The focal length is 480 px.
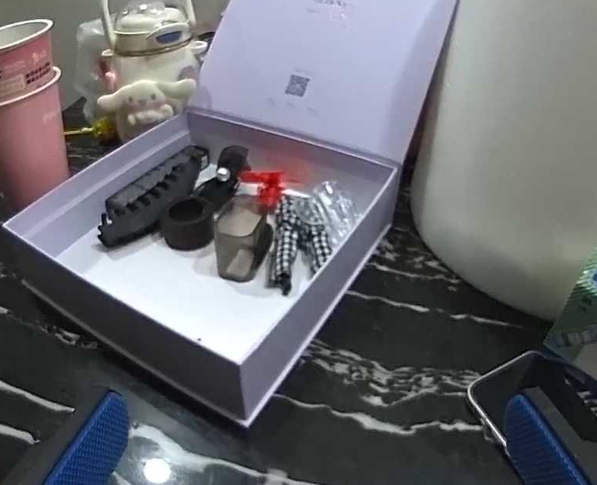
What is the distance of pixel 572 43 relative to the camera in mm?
225

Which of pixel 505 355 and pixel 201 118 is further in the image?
pixel 201 118

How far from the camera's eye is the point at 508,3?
26.1 cm

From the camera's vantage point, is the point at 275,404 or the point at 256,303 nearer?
the point at 275,404

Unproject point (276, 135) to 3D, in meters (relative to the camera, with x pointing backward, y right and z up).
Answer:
(-0.417, -0.020, 0.095)

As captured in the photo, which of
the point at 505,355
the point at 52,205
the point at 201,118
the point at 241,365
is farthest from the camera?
the point at 201,118

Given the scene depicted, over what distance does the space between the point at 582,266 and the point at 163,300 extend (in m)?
0.295

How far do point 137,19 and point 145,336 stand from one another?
31.3 centimetres

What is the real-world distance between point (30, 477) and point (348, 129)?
14.27 inches

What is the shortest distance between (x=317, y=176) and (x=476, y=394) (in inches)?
9.11

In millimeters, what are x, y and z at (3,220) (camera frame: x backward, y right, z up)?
(-406, -290, 23)

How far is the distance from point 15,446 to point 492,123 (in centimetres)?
37.4

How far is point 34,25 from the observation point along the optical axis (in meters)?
0.330

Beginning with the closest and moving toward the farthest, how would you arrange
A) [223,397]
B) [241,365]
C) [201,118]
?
[241,365], [223,397], [201,118]

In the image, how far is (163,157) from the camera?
0.442 m

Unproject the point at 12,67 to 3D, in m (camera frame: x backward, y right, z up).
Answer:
(-0.287, -0.209, 0.128)

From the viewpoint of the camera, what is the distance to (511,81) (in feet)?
0.914

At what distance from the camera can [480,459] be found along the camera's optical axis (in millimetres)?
242

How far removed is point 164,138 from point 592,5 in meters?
0.376

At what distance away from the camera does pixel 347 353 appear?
304 millimetres

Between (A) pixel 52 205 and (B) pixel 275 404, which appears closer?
(B) pixel 275 404

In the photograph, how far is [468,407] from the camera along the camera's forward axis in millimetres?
270

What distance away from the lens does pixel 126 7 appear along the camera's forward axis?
1.370ft
